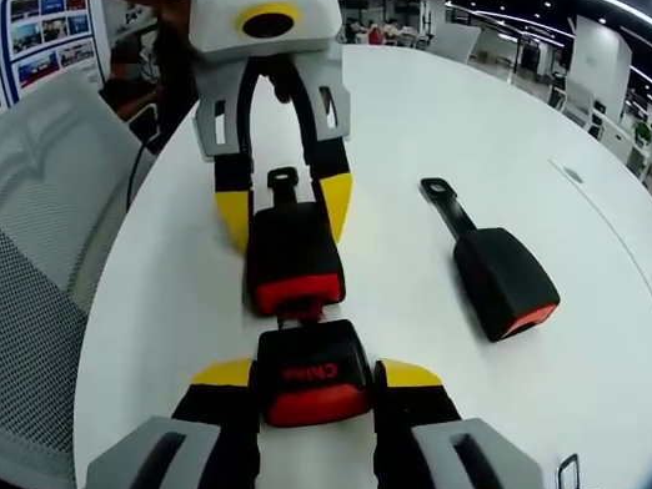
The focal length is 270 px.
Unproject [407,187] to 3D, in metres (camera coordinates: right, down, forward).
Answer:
(0.074, -0.051, 0.228)

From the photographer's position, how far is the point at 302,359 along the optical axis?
0.107 m

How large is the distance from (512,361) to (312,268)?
0.435 ft

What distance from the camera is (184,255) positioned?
0.585 feet

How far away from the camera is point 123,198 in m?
0.297

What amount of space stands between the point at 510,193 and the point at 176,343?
319 mm

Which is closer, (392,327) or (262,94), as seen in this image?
(392,327)

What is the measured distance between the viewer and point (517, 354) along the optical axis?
119 millimetres

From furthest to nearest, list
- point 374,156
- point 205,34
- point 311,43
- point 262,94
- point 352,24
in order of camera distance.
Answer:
point 352,24 > point 262,94 > point 374,156 > point 311,43 > point 205,34

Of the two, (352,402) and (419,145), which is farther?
(419,145)

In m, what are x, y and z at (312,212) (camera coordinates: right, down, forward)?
(-0.008, -0.020, 0.166)

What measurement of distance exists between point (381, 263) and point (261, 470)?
14.1cm

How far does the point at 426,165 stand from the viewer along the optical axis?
25.7 centimetres

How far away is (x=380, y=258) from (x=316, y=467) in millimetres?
130

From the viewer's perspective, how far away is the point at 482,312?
0.131 meters

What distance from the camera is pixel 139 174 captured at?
314 mm

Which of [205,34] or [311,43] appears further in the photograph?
[311,43]

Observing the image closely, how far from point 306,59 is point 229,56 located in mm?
46

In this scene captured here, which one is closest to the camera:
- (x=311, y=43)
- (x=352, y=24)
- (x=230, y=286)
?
(x=311, y=43)

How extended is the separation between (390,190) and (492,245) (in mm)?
105

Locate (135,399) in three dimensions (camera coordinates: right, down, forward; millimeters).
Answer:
(-108, 90, 103)

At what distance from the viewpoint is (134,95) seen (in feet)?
4.172

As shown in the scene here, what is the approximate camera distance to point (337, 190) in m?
0.167
